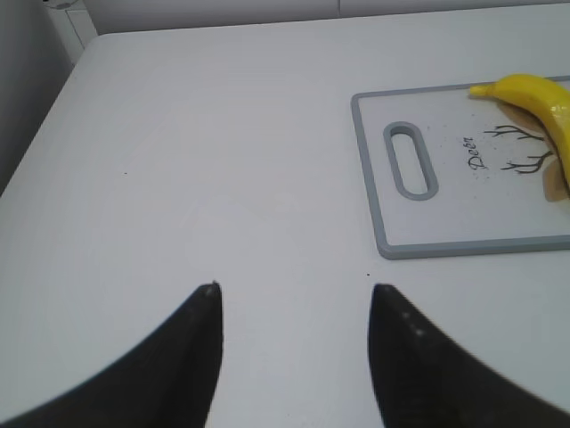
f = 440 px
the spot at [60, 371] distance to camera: 33 centimetres
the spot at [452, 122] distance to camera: 48 centimetres
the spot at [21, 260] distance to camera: 41 centimetres
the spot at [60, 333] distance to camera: 35 centimetres
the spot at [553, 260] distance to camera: 36 centimetres
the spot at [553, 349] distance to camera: 32 centimetres
